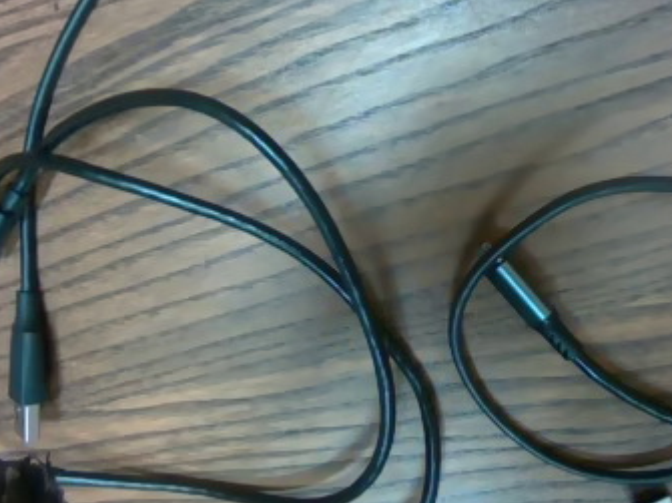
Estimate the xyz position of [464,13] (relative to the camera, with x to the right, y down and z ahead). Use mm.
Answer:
(36, -66, 179)

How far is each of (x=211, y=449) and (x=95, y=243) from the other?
79 millimetres

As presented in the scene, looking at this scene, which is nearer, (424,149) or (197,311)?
(424,149)

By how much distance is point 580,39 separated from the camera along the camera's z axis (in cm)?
17.4

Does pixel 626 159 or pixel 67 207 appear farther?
pixel 67 207

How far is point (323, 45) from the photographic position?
0.188m

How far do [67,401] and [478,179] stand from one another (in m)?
0.158

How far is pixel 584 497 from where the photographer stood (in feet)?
0.662

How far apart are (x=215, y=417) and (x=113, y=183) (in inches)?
3.27

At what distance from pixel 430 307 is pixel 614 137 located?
0.237 feet

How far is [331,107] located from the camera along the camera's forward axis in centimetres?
19.1

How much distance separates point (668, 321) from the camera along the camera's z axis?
0.185 metres

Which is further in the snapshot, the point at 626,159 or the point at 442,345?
the point at 442,345

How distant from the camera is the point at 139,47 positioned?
0.198m

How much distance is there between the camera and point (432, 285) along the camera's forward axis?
0.645 ft

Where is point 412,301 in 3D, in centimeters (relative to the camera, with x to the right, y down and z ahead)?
(2.4, 1.5, 19.9)

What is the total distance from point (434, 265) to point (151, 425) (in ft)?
0.367

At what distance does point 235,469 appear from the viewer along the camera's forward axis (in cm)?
22.3

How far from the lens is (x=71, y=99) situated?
0.675 ft

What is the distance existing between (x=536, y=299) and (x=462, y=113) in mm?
57

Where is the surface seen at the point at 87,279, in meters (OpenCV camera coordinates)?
(-0.081, 0.009, 0.218)
